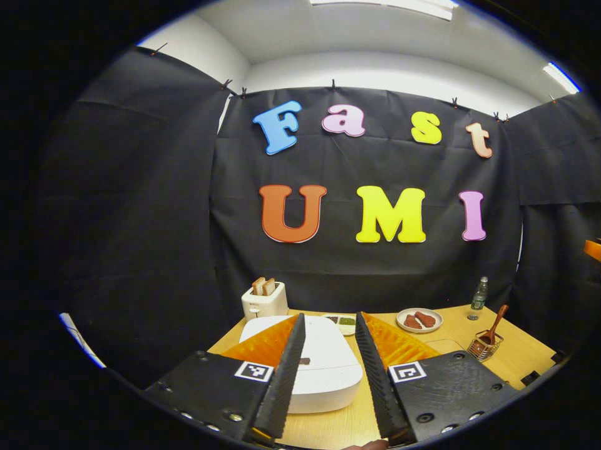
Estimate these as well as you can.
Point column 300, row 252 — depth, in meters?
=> 0.894 meters.
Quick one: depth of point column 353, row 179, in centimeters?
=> The depth is 86.5 centimeters.
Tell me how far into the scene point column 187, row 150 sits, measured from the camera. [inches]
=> That's 28.7 inches.
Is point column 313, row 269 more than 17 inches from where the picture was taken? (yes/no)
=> yes
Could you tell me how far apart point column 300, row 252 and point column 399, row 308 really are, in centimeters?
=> Around 57.7 centimeters, point to point.
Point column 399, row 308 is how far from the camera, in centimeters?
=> Somewhere near 80.3 centimeters.
